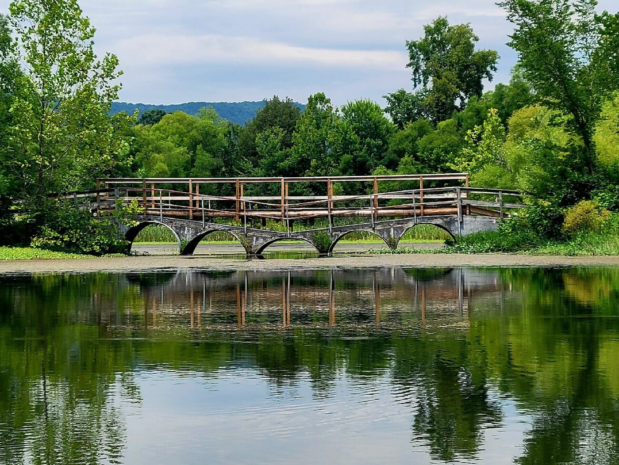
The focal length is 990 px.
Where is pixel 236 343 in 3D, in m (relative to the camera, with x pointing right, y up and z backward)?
(-0.96, -1.47, -12.98)

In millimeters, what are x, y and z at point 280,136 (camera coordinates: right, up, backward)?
(-2152, 7067, -72313)

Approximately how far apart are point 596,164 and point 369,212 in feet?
30.0

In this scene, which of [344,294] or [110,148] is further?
[110,148]

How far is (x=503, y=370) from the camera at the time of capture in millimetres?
10593

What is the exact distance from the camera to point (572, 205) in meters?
36.9

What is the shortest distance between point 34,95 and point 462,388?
32.3 metres

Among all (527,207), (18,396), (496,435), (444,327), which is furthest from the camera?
(527,207)

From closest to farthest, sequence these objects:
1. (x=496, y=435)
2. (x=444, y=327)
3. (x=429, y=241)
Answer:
1. (x=496, y=435)
2. (x=444, y=327)
3. (x=429, y=241)

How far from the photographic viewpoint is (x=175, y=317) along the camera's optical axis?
16360 millimetres

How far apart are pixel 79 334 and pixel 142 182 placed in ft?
91.0

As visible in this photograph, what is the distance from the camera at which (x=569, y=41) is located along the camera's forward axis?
3700cm

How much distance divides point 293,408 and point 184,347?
13.3ft

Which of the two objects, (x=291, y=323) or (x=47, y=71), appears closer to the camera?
(x=291, y=323)

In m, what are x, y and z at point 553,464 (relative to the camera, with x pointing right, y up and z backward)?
(1.74, -1.65, -7.02)

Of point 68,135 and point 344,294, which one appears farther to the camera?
point 68,135

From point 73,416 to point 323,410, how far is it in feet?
7.25

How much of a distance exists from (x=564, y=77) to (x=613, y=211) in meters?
5.36

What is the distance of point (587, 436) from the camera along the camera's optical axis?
25.3 feet

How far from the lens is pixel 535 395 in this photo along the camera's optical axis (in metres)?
9.25

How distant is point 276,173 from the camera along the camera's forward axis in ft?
230

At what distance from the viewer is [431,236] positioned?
51.1 meters

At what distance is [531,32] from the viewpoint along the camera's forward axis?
3681 cm
